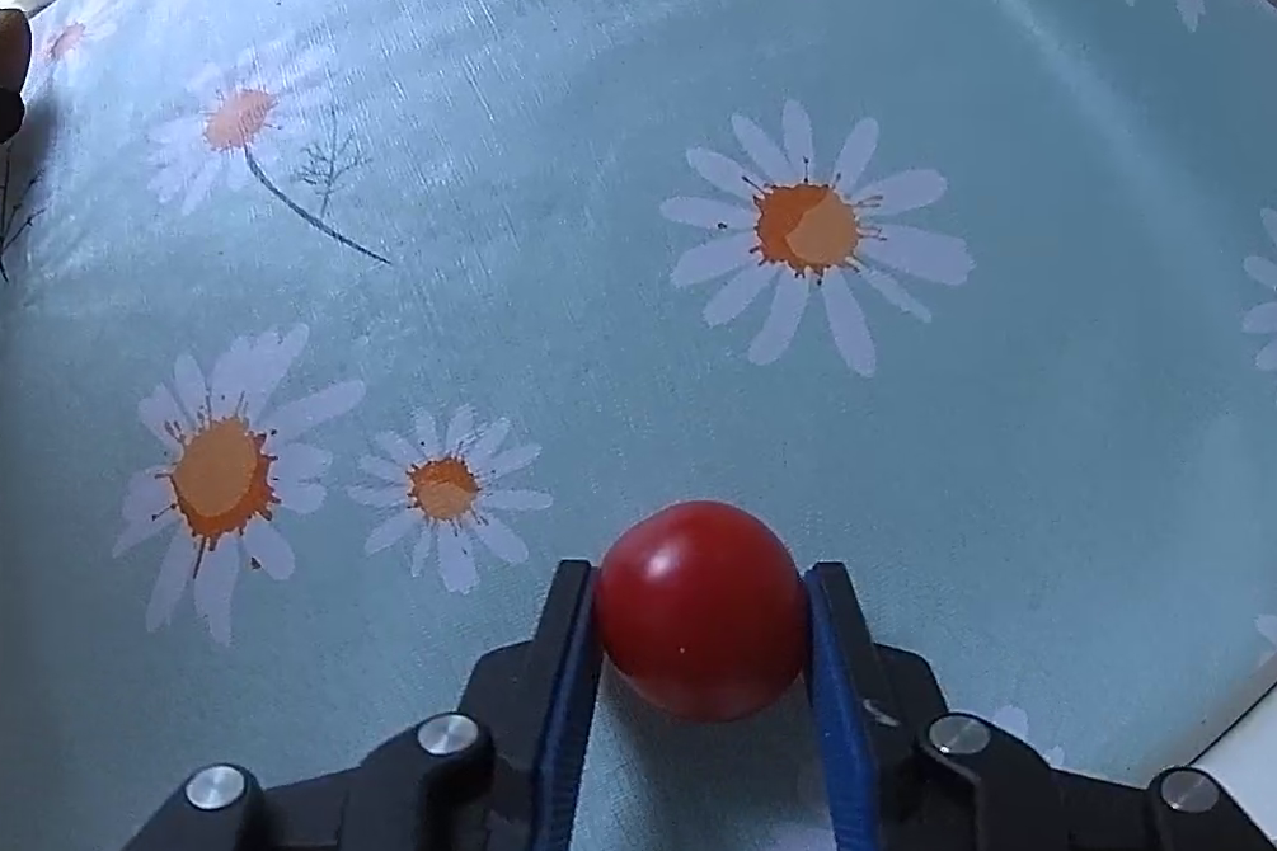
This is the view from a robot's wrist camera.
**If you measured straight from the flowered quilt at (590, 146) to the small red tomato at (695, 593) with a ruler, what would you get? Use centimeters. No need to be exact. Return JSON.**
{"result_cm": 11}

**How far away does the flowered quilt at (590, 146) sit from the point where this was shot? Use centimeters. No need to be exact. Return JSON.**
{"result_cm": 17}

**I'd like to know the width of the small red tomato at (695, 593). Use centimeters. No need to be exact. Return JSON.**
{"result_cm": 3}

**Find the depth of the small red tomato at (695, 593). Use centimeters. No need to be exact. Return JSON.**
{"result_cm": 10}

